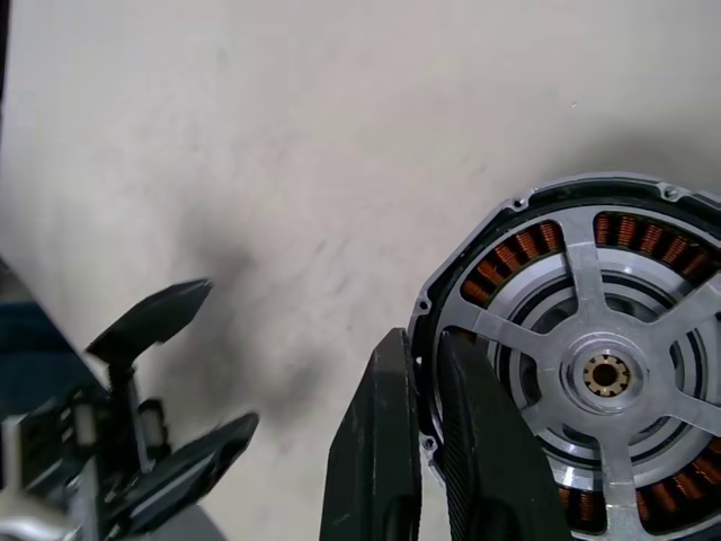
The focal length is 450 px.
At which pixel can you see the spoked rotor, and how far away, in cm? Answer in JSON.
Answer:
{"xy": [610, 374], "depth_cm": 8.9}

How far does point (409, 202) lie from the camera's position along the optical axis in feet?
0.612

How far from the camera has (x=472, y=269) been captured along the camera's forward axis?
98mm

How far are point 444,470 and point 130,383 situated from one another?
0.593 ft

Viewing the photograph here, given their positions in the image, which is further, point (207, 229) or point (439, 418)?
point (207, 229)

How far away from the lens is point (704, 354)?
0.287 feet

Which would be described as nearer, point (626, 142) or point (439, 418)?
point (439, 418)

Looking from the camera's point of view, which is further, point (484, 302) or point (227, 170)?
point (227, 170)

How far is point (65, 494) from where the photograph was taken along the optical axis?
0.180 metres

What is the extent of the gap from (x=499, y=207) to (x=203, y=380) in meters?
0.225

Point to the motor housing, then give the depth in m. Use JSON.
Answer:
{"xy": [497, 230], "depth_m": 0.094}

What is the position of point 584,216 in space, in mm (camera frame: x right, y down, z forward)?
(47, -11, 90)

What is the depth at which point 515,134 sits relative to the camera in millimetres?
157

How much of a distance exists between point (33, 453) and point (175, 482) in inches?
2.70

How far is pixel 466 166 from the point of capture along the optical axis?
0.170 m

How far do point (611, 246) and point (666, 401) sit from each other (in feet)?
0.106

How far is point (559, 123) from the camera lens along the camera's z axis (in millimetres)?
147

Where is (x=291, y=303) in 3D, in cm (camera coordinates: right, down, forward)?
(-3.3, 1.7, 22.7)

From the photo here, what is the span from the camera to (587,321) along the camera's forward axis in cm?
9.1
